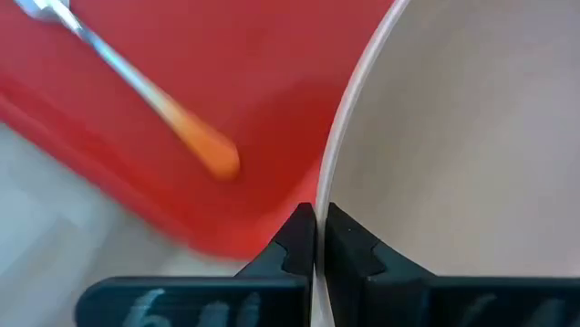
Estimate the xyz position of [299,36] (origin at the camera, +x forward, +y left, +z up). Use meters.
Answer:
(0.224, -0.007, 0.096)

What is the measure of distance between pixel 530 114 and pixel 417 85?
0.06m

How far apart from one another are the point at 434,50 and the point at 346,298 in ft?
0.33

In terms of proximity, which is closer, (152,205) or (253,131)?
(152,205)

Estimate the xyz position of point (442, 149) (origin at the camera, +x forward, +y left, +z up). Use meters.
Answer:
(0.131, -0.068, 0.006)

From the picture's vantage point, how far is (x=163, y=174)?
0.19 meters

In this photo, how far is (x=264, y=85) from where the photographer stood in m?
0.21

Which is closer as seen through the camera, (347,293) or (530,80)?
(347,293)

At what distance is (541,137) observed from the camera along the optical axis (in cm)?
13.0

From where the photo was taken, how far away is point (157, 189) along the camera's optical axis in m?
0.18

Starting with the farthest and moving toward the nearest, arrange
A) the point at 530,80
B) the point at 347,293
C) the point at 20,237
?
the point at 20,237
the point at 530,80
the point at 347,293

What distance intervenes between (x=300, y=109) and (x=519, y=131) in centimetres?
13.5

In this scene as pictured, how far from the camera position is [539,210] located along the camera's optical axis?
0.452 ft

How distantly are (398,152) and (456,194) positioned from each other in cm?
3.8

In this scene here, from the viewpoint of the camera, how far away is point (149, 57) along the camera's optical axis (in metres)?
0.19

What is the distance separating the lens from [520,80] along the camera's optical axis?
0.408 ft

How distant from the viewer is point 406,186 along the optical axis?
0.419ft

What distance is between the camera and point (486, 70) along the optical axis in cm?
12.3

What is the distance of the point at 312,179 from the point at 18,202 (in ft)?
0.59

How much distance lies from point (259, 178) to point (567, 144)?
16.8 cm

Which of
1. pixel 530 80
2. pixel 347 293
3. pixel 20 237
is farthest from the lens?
pixel 20 237

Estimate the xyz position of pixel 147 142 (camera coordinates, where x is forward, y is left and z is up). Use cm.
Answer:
(18.8, 9.1, 1.3)

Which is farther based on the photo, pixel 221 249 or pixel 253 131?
pixel 253 131
